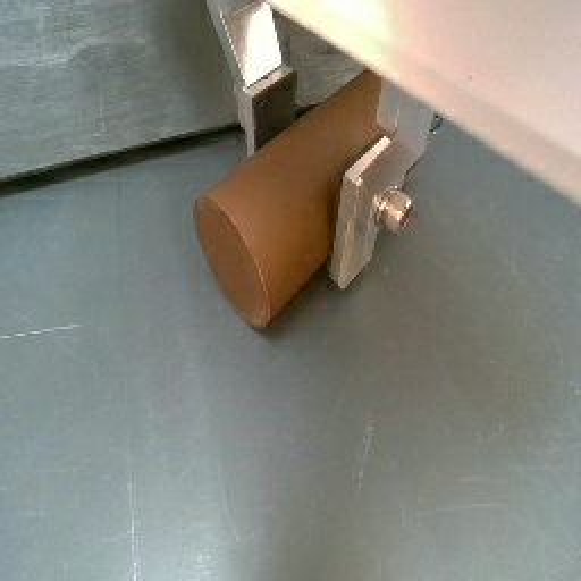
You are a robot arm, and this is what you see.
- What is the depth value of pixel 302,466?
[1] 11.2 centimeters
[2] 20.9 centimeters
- 1
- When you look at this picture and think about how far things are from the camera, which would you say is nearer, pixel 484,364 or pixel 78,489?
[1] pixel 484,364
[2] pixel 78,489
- 2
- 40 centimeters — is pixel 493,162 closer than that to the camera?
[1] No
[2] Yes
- 2
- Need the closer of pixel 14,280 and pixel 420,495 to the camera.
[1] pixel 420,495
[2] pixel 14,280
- 1
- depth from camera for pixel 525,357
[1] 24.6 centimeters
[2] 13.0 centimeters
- 2
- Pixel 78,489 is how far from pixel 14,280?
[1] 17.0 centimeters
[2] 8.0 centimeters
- 2
